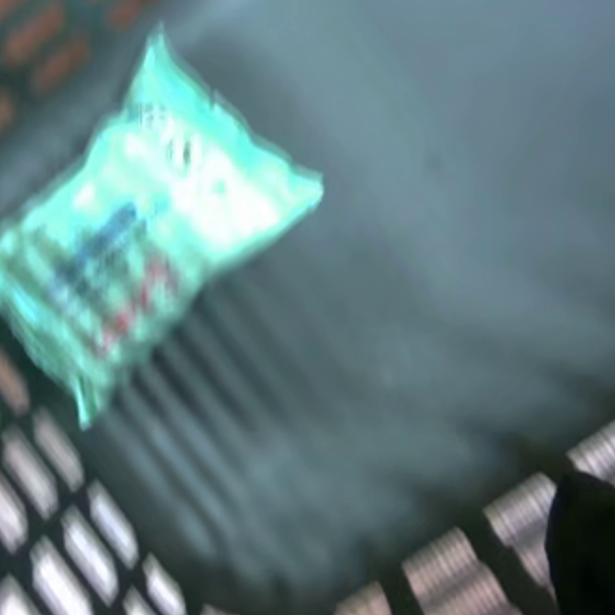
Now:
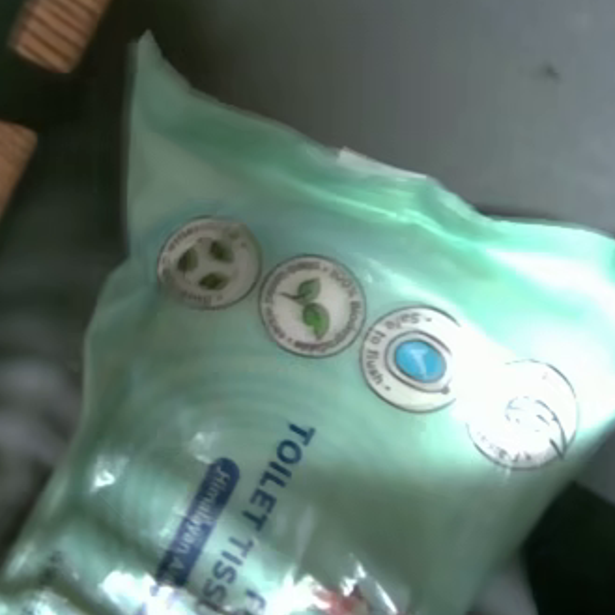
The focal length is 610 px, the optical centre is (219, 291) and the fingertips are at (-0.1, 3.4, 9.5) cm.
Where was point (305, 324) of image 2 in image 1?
[183, 160]
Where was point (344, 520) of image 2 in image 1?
[178, 236]
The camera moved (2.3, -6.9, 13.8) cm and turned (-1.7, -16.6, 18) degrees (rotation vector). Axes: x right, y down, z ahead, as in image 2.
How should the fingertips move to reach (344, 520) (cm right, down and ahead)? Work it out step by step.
In image 1: (178, 236)
Lens distortion: small
Corrected for the turn = (178, 236) rotated by (1.7, 16.6, -18) degrees = (336, 204)
Disparity in y = 204 - 520 = -316 px
Pixels from centre = 204 - 291 = -87 px
Depth = (focal length * move down - pixels from centre * move ahead) / disparity = (610 * (-6.9) - (-87) * 13.8) / (-316) = (-4209 - (-1200.6)) / (-316) = -3008.4 / (-316) = 9.5 cm
Right of the camera = (x - centre x) * depth / focal length = (344 - 219) * 9.5 / 610 = 1.9 cm
Down from the camera = (y - centre y) * depth / focal length = (520 - 291) * 9.5 / 610 = 3.6 cm
From the fingertips = (right, down, depth) - fingertips = (1.9, 3.6, 9.5) - (-0.1, 3.4, 9.5) = (2.0, 0.2, 0.0) cm
Between the fingers? maybe
